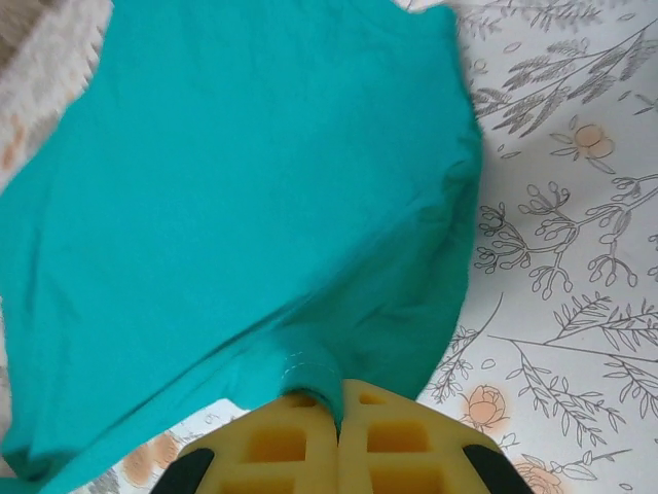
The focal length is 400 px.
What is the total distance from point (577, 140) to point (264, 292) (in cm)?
19.6

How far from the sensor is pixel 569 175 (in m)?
0.18

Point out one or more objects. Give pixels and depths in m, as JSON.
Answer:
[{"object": "t-shirt", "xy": [256, 185], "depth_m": 0.282}]

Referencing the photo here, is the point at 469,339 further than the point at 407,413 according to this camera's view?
Yes

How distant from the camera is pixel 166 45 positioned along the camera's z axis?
355 mm

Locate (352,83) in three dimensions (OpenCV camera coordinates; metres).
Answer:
(0.012, -0.099, 0.245)

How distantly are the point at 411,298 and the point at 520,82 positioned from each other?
0.12 m

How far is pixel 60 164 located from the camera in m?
0.44

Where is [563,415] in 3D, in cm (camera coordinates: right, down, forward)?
(10.1, 7.3, 17.3)

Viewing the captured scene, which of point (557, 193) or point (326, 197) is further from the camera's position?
point (326, 197)

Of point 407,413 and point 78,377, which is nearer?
point 407,413

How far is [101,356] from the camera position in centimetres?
36.1

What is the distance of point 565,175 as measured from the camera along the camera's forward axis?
18.3cm

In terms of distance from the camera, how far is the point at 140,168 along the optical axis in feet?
1.18

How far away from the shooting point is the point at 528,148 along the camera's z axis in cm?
19.3

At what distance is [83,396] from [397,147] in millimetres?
361

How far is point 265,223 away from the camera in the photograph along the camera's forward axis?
275 millimetres
